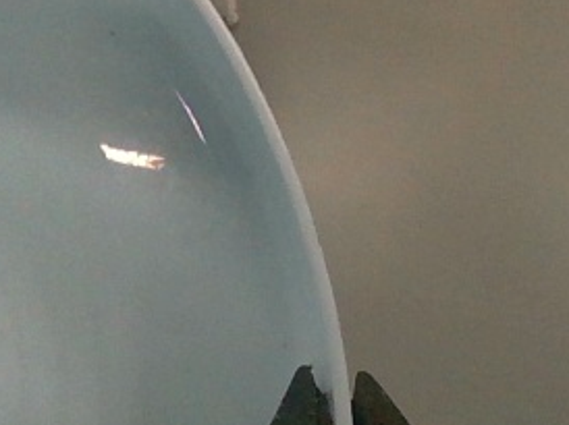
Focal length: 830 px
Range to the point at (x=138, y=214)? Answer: 10.9 cm.
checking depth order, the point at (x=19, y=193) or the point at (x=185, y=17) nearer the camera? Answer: The point at (x=185, y=17).
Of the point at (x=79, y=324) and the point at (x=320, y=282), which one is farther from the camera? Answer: The point at (x=79, y=324).
